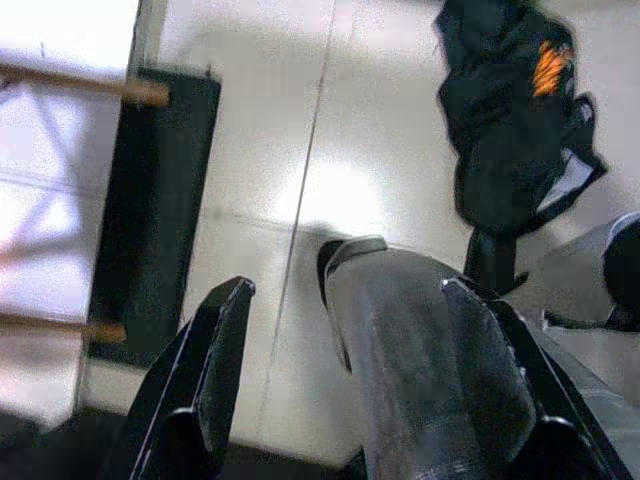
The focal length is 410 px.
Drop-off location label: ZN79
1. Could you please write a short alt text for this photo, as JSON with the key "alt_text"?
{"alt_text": "A view down past two black gripper fingers to a pale tiled floor, with a person's grey-clad leg and a dark fabric item with an orange patch."}
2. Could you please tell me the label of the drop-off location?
ZN79
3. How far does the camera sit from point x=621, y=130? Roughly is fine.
That's 59 cm.
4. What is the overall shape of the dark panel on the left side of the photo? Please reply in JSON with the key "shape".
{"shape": "long, narrow rectangle"}
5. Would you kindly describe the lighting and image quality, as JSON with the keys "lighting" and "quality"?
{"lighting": "bright glare reflecting off the floor, with overexposed areas on the left", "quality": "somewhat blurry and grainy"}
